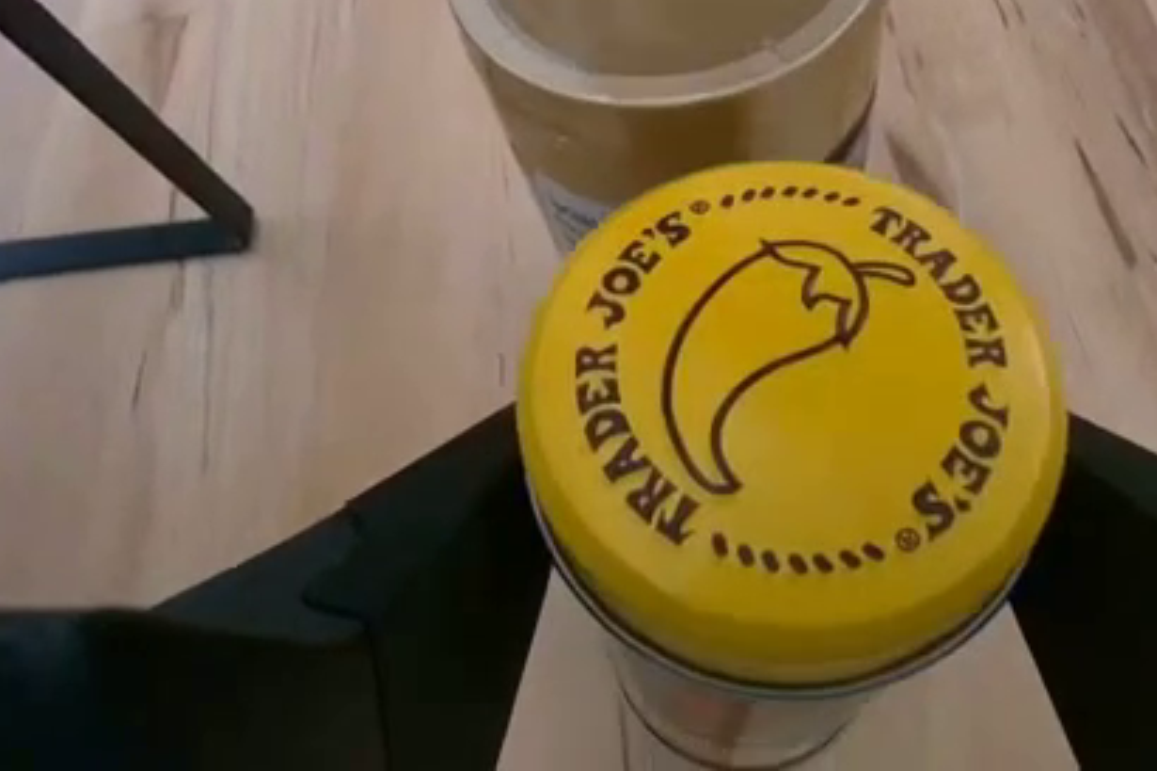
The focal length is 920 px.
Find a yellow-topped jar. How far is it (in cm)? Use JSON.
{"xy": [788, 419], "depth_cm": 7.5}
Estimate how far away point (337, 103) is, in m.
0.260
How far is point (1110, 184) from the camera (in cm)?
22.4
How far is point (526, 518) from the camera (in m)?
0.087
